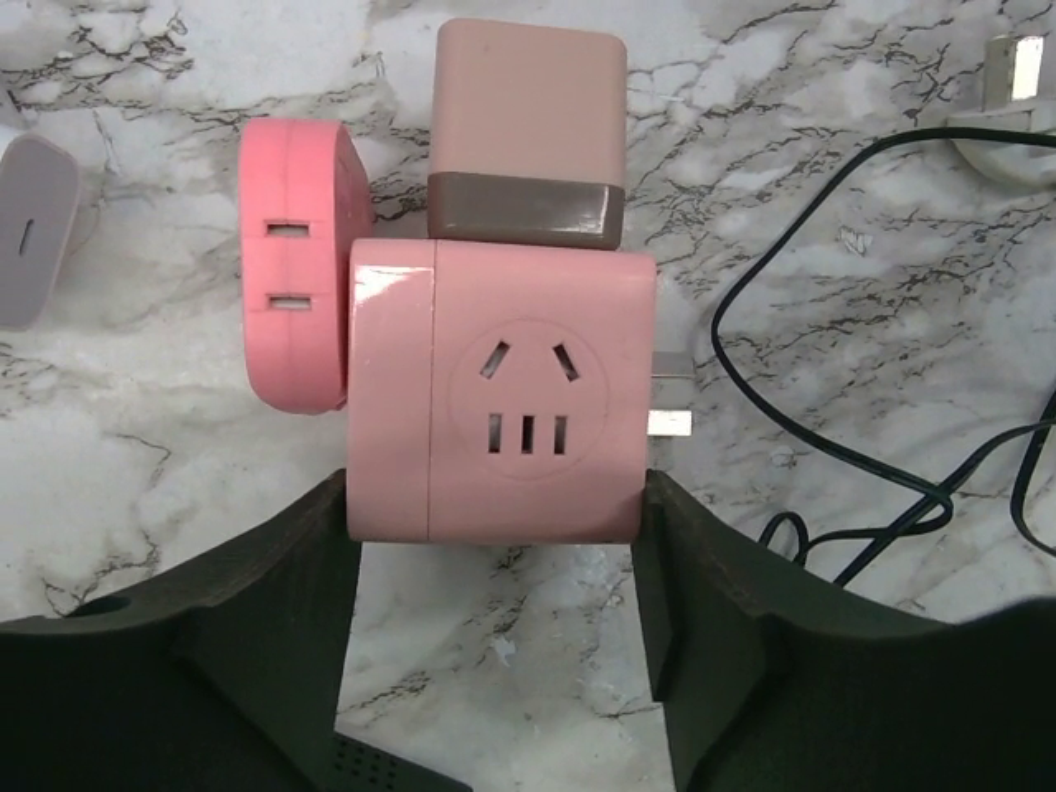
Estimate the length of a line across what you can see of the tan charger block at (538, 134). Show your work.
True size: about 4.0 cm
Opposite edges: (431, 128), (624, 139)
Size in the image = sqrt((624 - 431)^2 + (139 - 128)^2) = 193 px
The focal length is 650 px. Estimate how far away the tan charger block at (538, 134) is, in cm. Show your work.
Depth = focal length * true size / size in the image = 650 * 4.0 / 193 = 13.5 cm
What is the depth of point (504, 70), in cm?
13.2
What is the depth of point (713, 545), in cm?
9.9
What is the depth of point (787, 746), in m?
0.065
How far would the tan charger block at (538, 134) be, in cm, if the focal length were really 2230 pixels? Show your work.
Depth = focal length * true size / size in the image = 2230 * 4.0 / 193 = 46.2 cm
